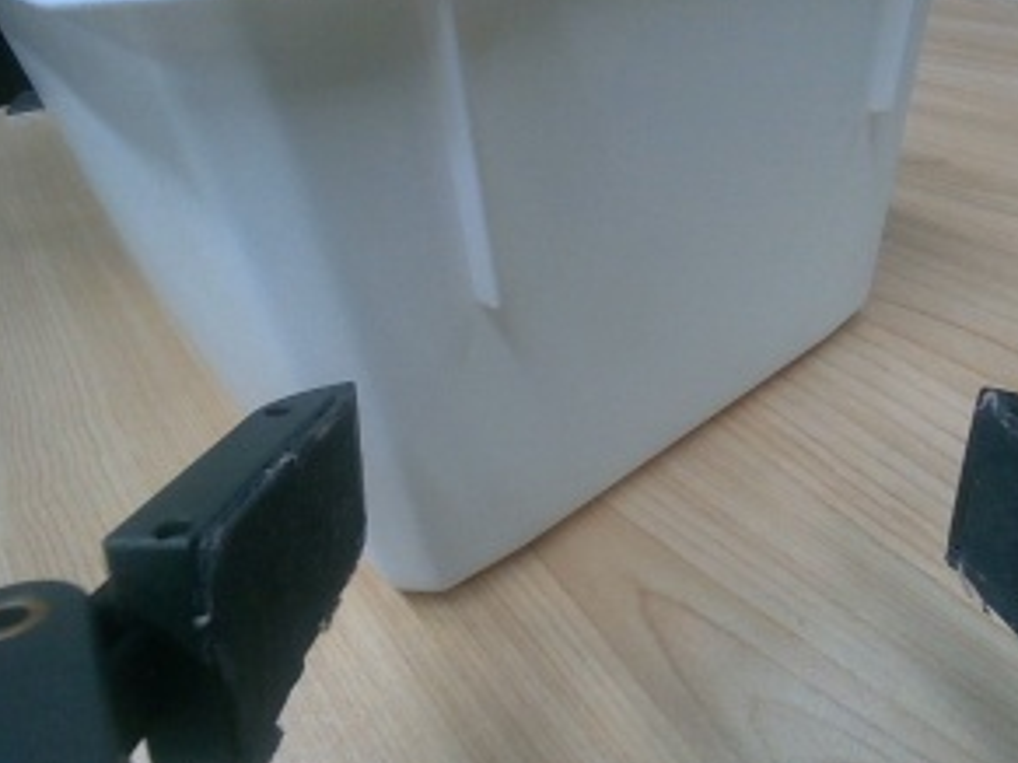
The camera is thirteen centimetres above the work surface.
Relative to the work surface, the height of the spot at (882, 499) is zero centimetres.
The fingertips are five centimetres off the work surface.
